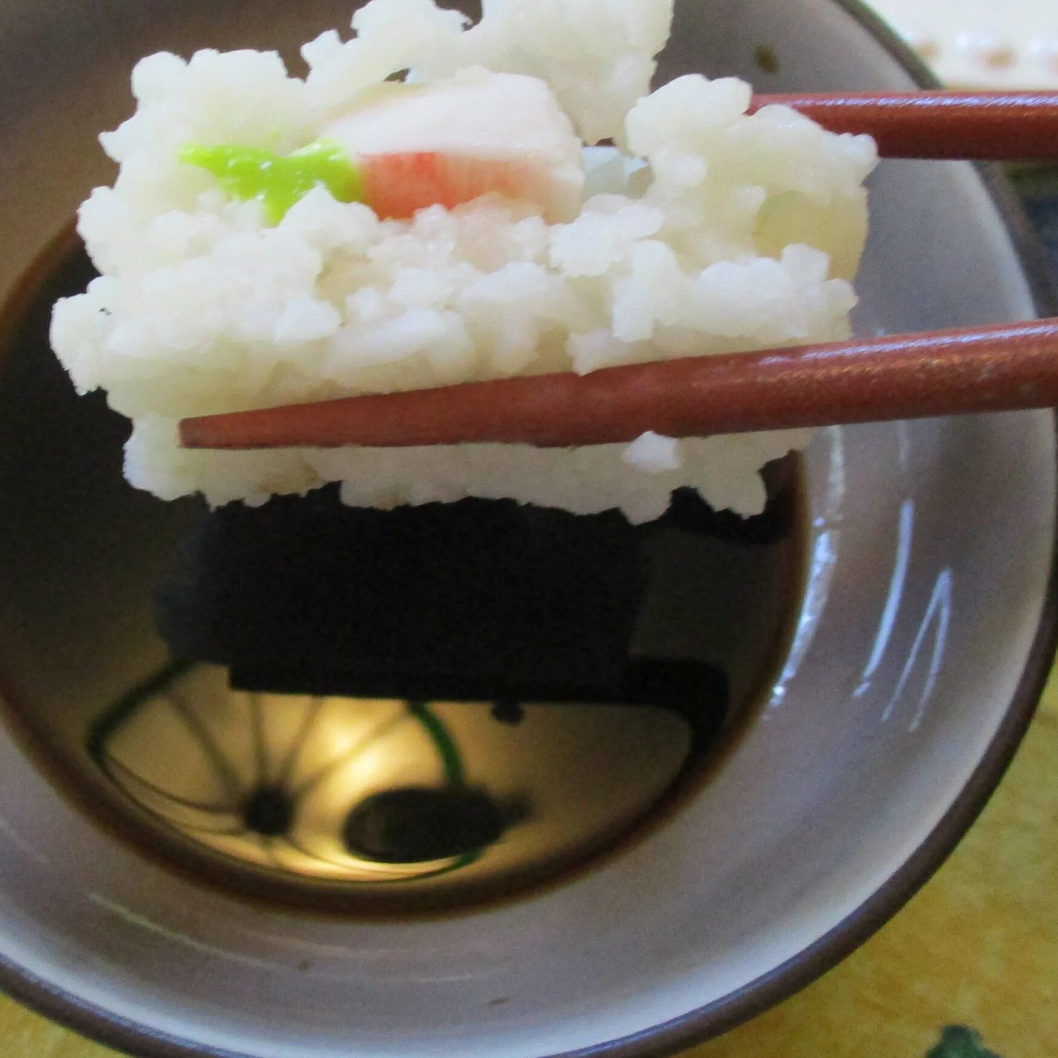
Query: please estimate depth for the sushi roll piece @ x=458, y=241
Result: 9.2 centimetres
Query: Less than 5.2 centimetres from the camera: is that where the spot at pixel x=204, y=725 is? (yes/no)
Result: no
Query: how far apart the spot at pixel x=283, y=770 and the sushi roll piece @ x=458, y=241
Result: 4.8 centimetres
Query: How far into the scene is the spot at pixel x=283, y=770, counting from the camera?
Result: 11.8 centimetres
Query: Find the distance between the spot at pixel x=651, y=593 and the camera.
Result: 12.5 centimetres
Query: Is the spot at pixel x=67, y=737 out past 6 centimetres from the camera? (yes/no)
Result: yes
